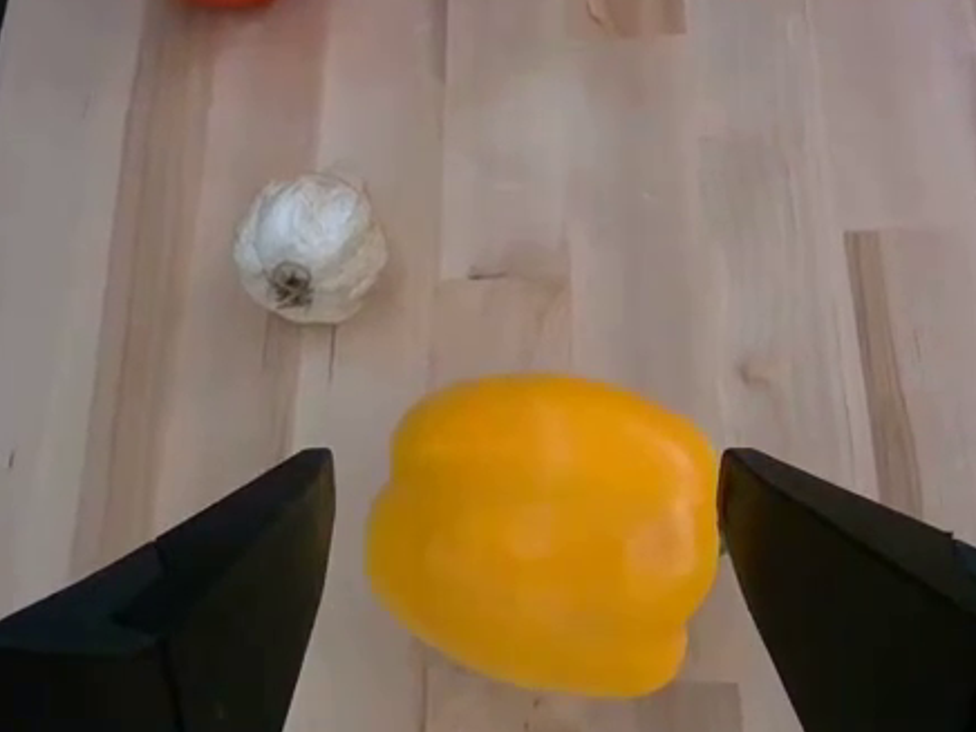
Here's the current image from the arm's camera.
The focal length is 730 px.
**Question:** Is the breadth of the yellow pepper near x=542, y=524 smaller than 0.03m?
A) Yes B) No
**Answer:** B

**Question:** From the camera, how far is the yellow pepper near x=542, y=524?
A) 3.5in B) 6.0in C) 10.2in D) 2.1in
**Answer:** B

